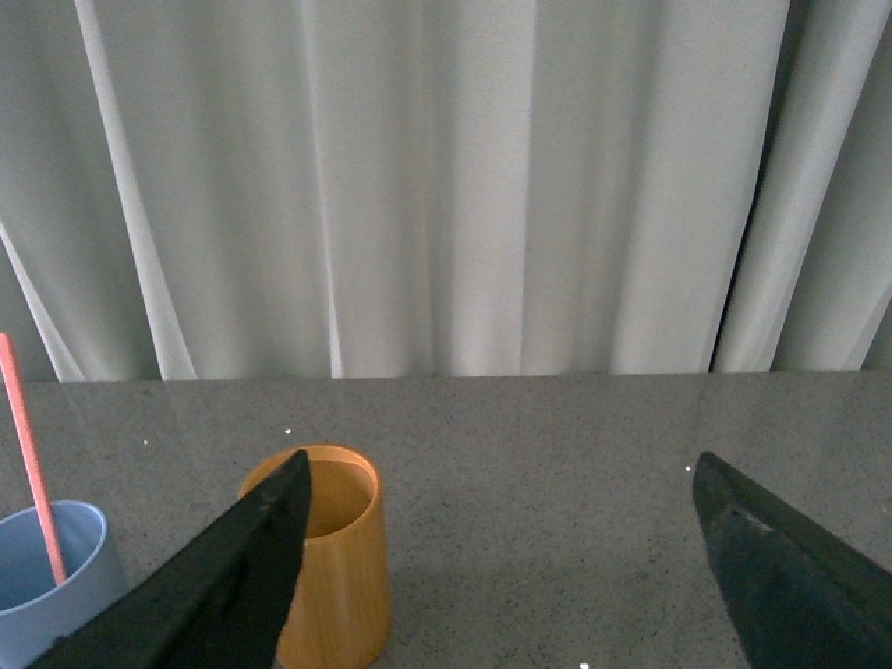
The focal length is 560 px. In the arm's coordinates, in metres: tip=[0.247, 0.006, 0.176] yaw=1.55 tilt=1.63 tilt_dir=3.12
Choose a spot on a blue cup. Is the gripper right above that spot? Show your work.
Blue cup: pixel (43, 572)
Going straight down, the gripper lands: below the image
Error right in the image ≈ -0.264 m
Error up in the image ≈ 0.163 m
Image right, in the arm's axes = (cos(yaw), sin(yaw)) = (cos(1.55), sin(1.55)) = (0.021, 1.000)
Image up, in the arm's axes = (-sin(yaw), cos(yaw)) = (-1.000, 0.021)
Move = error right × image right + error up × image up = -0.264 × (0.021, 1.000) + 0.163 × (-1.000, 0.021) = (-0.169, -0.261) m
New position = tip + move = (0.247, 0.006) + (-0.169, -0.261) = (0.078, -0.255) m
Distance to move = √((-0.169)² + (-0.261)²) = 0.311 m
Lined up (within 0.02 m)? 0.311 ≥ 0.02, so no
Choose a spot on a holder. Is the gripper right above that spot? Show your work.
Holder: pixel (336, 572)
Going straight down, the gripper lands: below the image
Error right in the image ≈ -0.072 m
Error up in the image ≈ 0.135 m
Image right, in the arm's axes = (cos(yaw), sin(yaw)) = (cos(1.55), sin(1.55)) = (0.021, 1.000)
Image up, in the arm's axes = (-sin(yaw), cos(yaw)) = (-1.000, 0.021)
Move = error right × image right + error up × image up = -0.072 × (0.021, 1.000) + 0.135 × (-1.000, 0.021) = (-0.137, -0.069) m
New position = tip + move = (0.247, 0.006) + (-0.137, -0.069) = (0.110, -0.063) m
Distance to move = √((-0.137)² + (-0.069)²) = 0.153 m
Lined up (within 0.02 m)? 0.153 ≥ 0.02, so no
